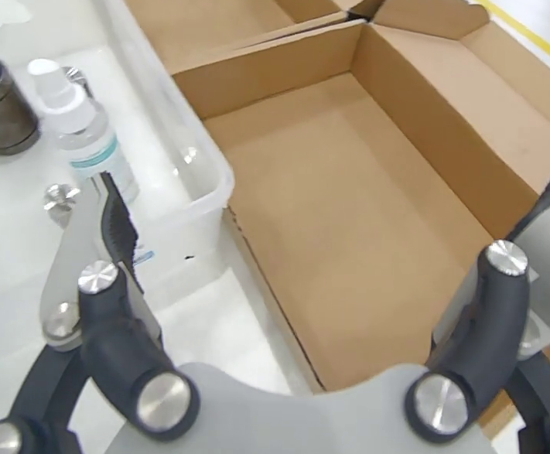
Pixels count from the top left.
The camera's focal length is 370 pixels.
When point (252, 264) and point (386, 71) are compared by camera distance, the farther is point (386, 71).
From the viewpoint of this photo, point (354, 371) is 11 inches away.
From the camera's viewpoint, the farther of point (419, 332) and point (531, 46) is point (531, 46).
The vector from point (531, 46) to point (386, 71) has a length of 66 inches.
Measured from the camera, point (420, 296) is 12 inches away.
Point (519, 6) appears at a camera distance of 63 inches.
